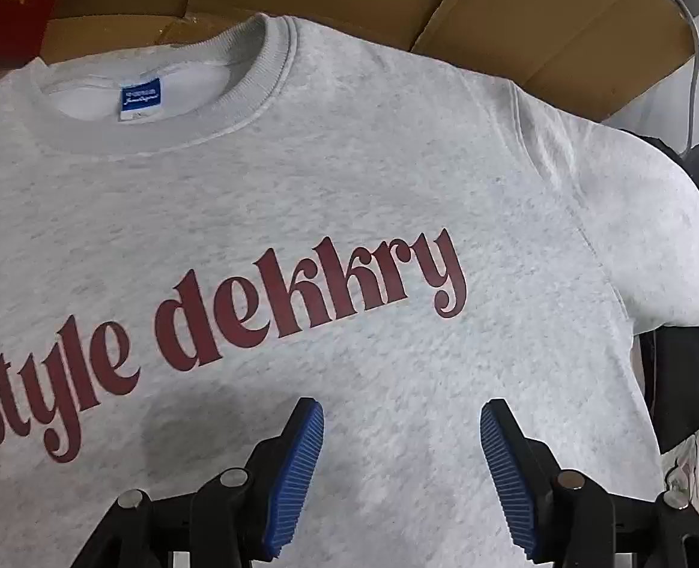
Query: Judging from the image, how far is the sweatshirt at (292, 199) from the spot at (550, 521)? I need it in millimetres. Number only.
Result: 157
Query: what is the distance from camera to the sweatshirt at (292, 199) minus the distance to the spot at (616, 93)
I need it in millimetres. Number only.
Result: -88
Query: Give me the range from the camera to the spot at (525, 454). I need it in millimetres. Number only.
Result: 78
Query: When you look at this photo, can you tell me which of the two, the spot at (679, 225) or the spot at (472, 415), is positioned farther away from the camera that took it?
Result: spot at (679, 225)
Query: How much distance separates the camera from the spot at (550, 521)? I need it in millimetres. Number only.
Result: 57
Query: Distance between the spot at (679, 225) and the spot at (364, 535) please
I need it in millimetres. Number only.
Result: 361
